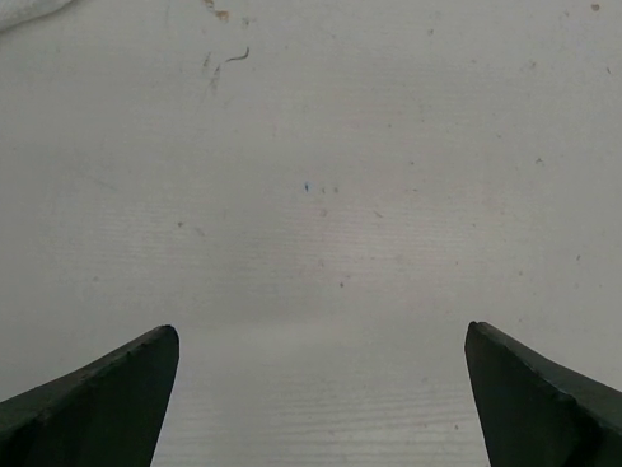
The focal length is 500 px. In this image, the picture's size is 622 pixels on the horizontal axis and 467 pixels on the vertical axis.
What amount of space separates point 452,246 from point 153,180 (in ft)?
0.610

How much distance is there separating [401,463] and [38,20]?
338 millimetres

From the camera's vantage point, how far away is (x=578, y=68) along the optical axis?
33.4 centimetres

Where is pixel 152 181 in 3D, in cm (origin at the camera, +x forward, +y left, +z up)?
(29.7, 9.2, 3.0)

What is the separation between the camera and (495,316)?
30.8 cm

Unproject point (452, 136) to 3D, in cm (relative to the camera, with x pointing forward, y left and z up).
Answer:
(31.9, -9.2, 6.3)

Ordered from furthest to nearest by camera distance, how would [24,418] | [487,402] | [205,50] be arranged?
[205,50] > [487,402] > [24,418]

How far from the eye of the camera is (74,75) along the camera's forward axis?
30.0 cm

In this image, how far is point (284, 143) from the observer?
12.09 inches

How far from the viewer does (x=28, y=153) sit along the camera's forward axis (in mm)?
292

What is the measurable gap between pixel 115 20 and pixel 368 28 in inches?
6.06

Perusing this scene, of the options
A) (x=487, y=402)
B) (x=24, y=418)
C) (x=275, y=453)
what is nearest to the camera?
(x=24, y=418)

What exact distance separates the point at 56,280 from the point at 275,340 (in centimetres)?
12.6

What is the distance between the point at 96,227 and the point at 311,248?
4.84 inches

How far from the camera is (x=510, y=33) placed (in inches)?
13.05

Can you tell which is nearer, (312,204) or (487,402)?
(487,402)

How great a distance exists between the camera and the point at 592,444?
0.235 ft

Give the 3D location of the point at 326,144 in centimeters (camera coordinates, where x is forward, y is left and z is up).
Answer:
(31.0, -1.0, 5.5)

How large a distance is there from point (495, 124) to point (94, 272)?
0.867ft

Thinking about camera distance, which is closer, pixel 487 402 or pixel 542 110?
pixel 487 402

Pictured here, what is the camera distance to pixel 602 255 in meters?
0.320

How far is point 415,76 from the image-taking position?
0.321 metres

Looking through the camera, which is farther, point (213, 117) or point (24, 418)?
point (213, 117)
